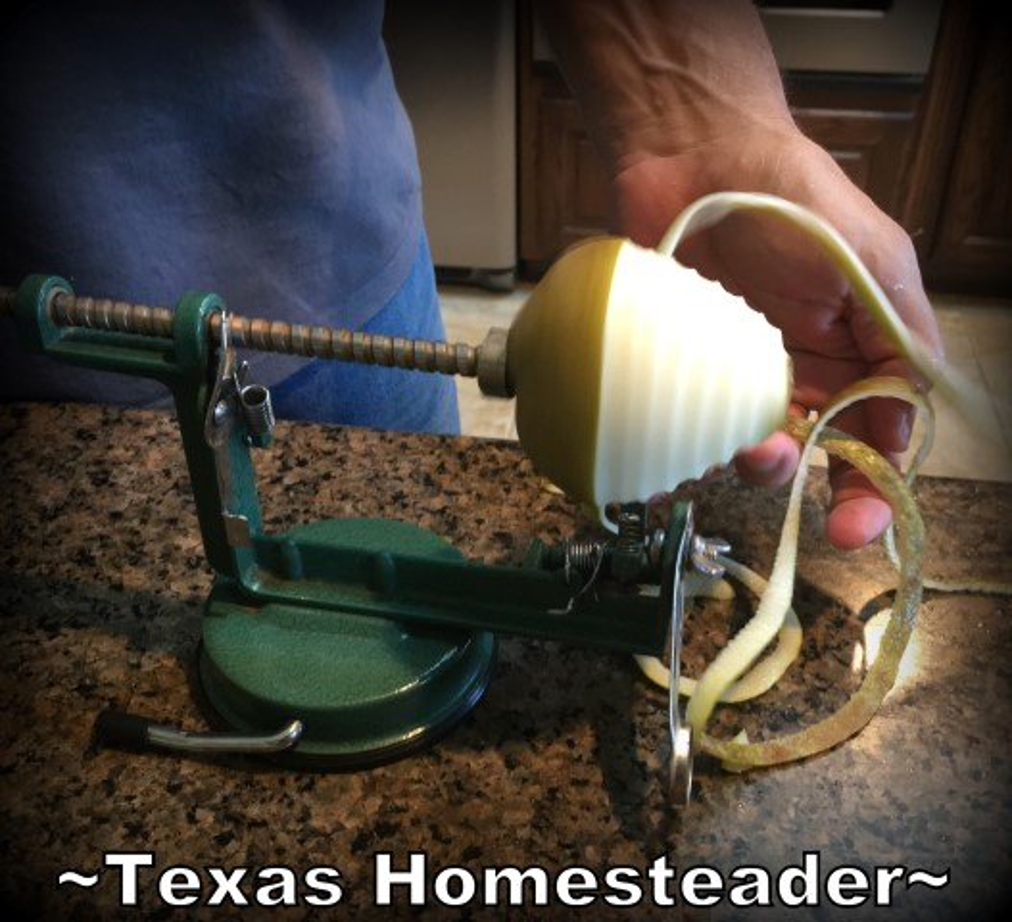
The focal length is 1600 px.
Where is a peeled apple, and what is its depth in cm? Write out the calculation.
Location: (640, 373)
Edge pixels: (507, 363), (790, 385)
Apparent size = sqrt((790 - 507)^2 + (385 - 363)^2) = 284 px
True size: about 7.7 cm
Distance = focal length * true size / apparent size = 1600 * 7.7 / 284 = 43.4 cm
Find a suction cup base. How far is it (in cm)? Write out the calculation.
Location: (342, 665)
Edge pixels: (200, 661), (488, 669)
Apparent size = sqrt((488 - 200)^2 + (669 - 661)^2) = 288 px
True size: about 8.9 cm
Distance = focal length * true size / apparent size = 1600 * 8.9 / 288 = 49.4 cm
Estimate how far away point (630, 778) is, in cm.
47.5
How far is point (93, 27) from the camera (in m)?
0.582
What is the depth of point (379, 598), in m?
0.510
